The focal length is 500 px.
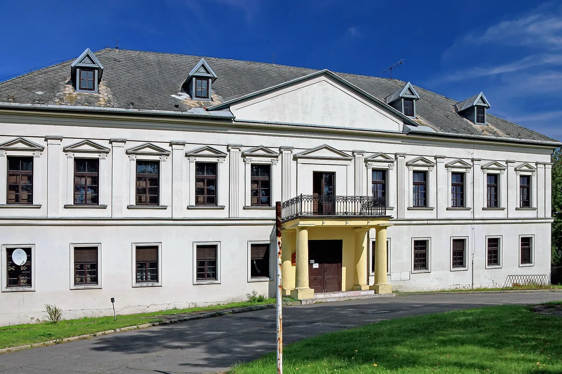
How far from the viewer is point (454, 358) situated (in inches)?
353

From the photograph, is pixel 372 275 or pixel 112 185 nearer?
pixel 112 185

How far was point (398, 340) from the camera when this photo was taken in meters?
10.8

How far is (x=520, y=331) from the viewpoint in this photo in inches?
422

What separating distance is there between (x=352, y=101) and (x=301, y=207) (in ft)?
19.3

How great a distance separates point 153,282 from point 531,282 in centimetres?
2080

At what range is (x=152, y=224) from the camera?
2100 cm

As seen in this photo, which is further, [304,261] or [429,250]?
[429,250]

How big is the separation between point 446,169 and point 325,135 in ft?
23.7

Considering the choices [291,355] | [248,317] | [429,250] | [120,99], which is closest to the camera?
[291,355]

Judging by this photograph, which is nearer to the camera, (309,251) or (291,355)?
(291,355)

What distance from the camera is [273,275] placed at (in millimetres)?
22544

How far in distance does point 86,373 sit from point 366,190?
56.4 feet

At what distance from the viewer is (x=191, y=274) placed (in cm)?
2144

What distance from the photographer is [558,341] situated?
957 cm

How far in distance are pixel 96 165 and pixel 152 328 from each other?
7836 mm

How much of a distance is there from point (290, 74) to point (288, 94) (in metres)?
4.34

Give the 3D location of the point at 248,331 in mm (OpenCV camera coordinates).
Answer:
(-945, 4219, 14601)

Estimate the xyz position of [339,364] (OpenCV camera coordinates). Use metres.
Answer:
(1.07, 3.24, 9.20)

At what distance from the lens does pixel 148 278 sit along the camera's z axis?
20942 millimetres

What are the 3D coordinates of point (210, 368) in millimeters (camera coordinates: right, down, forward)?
(-1426, 3680, 10100)

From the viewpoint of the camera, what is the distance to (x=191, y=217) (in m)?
21.6

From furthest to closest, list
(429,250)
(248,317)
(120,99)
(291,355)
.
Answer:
(429,250) → (120,99) → (248,317) → (291,355)
